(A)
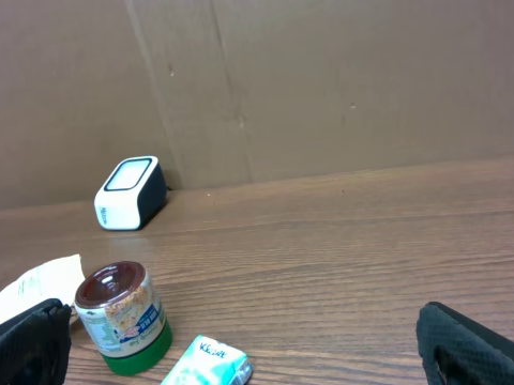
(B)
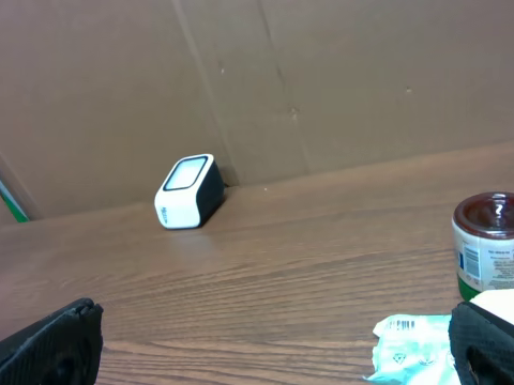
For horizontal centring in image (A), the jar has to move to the right.
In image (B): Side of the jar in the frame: right.
